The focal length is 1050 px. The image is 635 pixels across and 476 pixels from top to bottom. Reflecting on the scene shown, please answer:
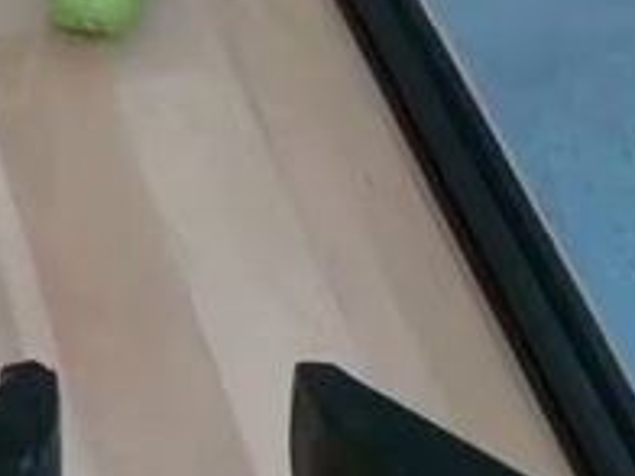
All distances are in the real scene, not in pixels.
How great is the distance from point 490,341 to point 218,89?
0.13m

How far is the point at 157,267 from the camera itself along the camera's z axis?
0.35 m

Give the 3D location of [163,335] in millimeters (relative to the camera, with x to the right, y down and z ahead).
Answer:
(-50, 31, 337)

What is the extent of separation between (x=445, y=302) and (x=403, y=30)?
10.8 centimetres

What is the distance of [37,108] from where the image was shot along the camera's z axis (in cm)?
36.4

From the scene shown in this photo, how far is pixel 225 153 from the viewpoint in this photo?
378 millimetres

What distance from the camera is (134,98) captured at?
0.38 m

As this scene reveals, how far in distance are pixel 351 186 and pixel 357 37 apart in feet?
0.22

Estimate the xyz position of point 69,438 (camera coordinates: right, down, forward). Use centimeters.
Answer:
(-7.5, 6.1, 31.1)

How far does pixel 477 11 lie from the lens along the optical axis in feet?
5.13

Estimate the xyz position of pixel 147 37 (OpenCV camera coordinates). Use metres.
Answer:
(-0.064, -0.075, 0.393)

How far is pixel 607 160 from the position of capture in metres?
1.49

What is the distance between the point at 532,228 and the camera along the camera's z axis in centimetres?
38.7

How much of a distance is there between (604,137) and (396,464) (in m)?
1.48

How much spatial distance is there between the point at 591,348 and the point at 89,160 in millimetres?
177

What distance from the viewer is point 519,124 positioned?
1.47 meters

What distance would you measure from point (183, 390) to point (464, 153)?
13.8 centimetres

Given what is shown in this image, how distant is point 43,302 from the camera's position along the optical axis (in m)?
0.33
